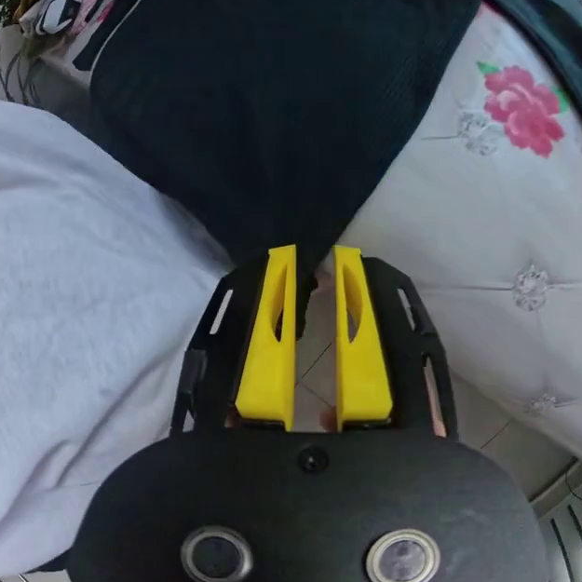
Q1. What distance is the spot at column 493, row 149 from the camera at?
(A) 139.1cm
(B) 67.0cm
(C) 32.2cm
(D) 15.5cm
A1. D

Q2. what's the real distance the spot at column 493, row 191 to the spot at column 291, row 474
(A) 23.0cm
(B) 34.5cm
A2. A

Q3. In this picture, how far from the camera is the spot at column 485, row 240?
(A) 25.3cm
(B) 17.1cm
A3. B

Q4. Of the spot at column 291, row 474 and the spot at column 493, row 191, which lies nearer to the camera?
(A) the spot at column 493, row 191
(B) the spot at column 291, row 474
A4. B

